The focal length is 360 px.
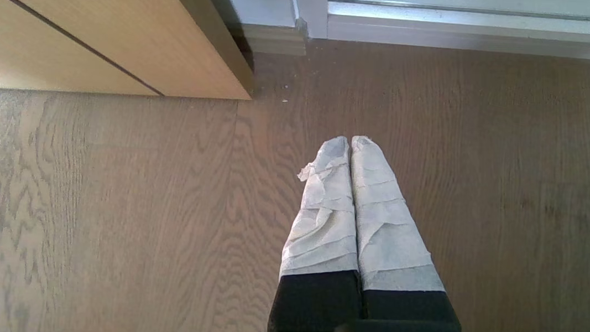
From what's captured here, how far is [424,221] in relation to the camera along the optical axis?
22.86 inches

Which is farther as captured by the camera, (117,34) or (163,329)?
(163,329)

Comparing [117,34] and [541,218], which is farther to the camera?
[541,218]

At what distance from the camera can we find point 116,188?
0.622 metres

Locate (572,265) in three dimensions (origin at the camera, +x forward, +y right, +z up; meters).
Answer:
(0.555, 0.453, -0.163)

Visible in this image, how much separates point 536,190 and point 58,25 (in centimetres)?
69.5

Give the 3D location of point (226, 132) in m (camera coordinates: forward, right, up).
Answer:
(0.619, -0.115, 0.057)

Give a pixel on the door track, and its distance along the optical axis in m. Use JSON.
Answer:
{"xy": [488, 7], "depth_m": 0.539}

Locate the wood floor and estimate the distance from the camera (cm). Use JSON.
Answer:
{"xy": [123, 212], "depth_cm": 61.6}

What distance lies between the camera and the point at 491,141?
0.586 meters

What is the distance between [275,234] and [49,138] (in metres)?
0.429

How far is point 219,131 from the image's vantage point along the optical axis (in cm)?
62.0

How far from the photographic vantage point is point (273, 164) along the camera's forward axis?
60.7 cm

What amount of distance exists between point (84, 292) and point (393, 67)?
64.3 cm

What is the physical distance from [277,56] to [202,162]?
0.224 metres

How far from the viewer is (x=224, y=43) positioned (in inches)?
17.33

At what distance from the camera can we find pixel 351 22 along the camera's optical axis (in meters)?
0.576

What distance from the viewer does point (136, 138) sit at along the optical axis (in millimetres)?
629
